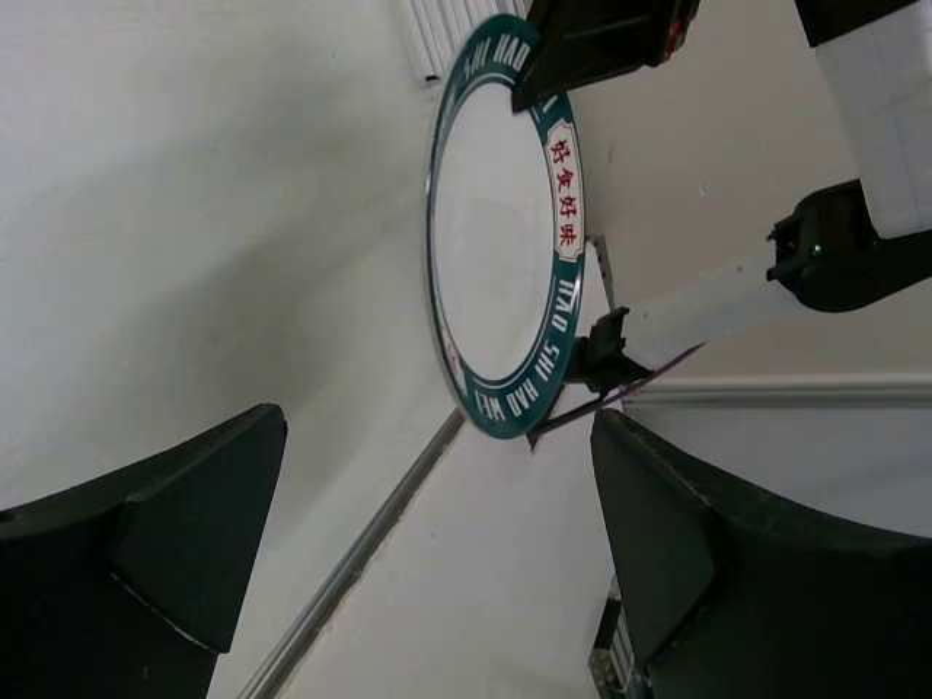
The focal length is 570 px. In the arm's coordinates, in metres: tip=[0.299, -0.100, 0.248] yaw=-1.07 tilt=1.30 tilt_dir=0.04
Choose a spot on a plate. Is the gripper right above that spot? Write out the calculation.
Plate: pixel (506, 233)
Spot straight below the gripper: (36, 428)
Offset right in the image ≈ 0.109 m
Offset up in the image ≈ 0.093 m
Image right, in the arm's axes = (cos(yaw), sin(yaw)) = (cos(-1.07), sin(-1.07)) = (0.480, -0.877)
Image up, in the arm's axes = (-sin(yaw), cos(yaw)) = (0.877, 0.480)
Move = offset right × image right + offset up × image up = 0.109 × (0.480, -0.877) + 0.093 × (0.877, 0.480) = (0.134, -0.051) m
Target = tip + move = (0.299, -0.100) + (0.134, -0.051) = (0.433, -0.151) m
Length of the move = √(0.134² + (-0.051)²) = 0.143 m
Lined up (within 0.02 m)? 0.143 ≥ 0.02, so no
